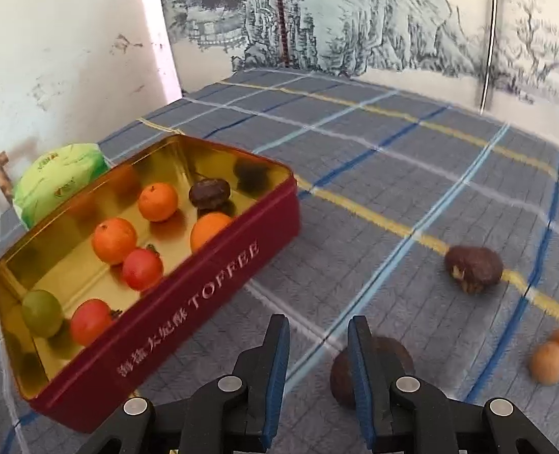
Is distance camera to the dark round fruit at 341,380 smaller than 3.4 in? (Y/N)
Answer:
N
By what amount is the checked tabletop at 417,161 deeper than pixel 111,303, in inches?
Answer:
3.7
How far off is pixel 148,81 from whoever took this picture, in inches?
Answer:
40.0
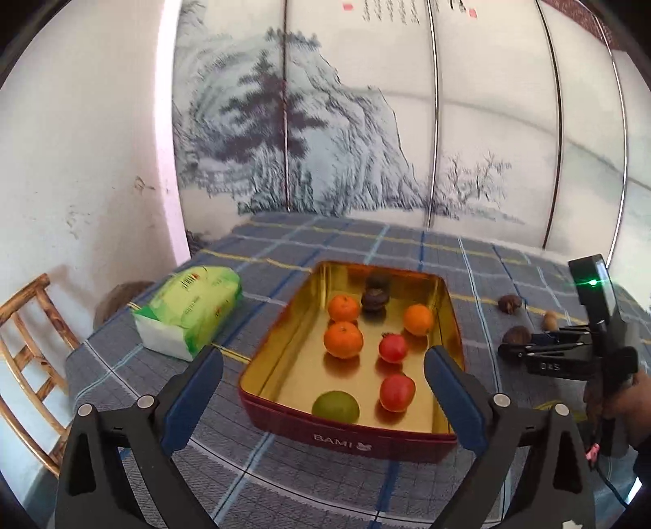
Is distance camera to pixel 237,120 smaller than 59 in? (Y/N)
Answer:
Y
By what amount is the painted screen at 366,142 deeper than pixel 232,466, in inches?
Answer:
22.2
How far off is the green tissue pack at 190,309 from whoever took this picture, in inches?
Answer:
9.5
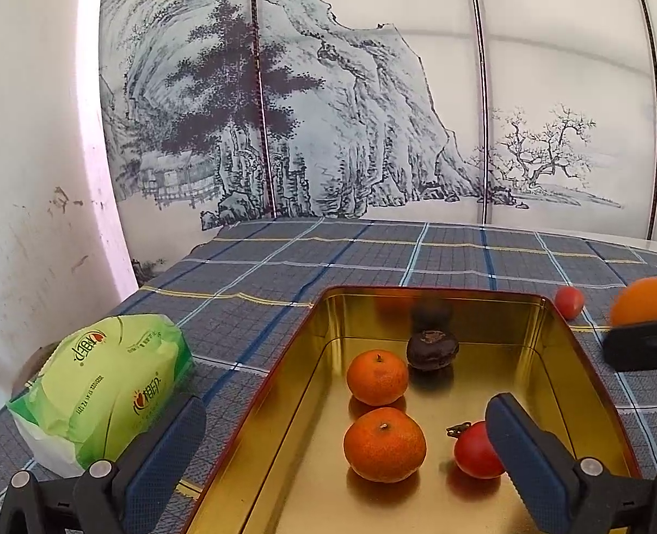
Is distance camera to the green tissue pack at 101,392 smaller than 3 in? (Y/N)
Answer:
N
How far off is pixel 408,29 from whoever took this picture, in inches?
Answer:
22.9
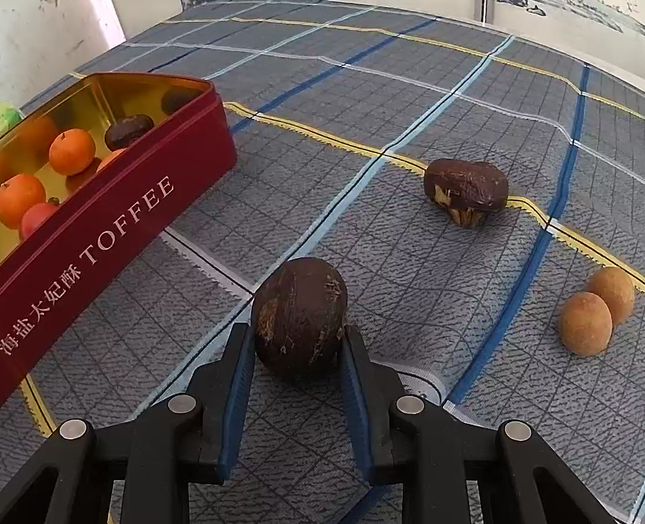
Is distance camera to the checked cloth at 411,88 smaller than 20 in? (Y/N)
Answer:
Y
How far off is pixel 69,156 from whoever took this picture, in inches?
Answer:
8.1
